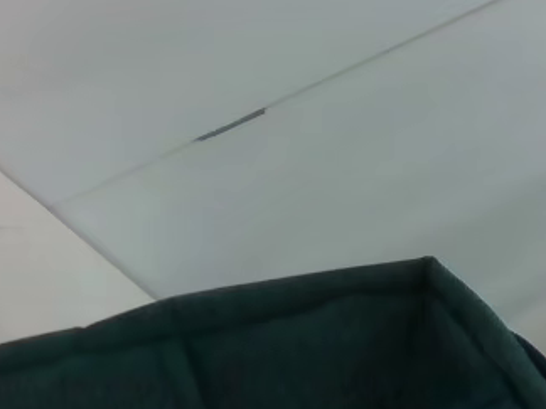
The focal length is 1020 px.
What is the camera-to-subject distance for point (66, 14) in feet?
1.595

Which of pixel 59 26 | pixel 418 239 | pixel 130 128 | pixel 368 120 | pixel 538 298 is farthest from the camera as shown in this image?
pixel 538 298

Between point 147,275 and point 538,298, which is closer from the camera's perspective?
point 147,275

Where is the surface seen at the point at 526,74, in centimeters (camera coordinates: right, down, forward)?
(17.2, -8.8, 69.8)

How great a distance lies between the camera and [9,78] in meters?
0.511

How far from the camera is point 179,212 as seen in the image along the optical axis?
27.23 inches

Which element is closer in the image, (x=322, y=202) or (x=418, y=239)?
(x=322, y=202)

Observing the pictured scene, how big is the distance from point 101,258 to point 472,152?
0.287 m

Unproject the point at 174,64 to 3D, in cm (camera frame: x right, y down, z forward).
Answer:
(-5.2, -7.4, 54.7)

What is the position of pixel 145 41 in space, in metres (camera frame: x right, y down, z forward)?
(-0.064, -0.082, 0.522)

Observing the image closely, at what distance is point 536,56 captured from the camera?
0.679 meters

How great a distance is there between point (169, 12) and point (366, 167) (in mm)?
259

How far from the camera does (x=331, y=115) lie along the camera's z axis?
0.650 meters

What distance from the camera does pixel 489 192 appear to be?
0.855 meters

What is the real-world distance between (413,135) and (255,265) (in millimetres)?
178

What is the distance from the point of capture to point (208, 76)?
56.7 cm

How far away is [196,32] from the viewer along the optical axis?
0.531 metres

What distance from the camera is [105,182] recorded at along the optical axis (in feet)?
2.046

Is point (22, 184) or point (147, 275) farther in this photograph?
point (147, 275)

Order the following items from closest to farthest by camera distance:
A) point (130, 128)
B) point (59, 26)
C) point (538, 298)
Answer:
point (59, 26), point (130, 128), point (538, 298)

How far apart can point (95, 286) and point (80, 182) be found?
8.0 centimetres

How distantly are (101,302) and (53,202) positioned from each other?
7.8cm

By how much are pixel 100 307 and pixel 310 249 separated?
0.222 metres
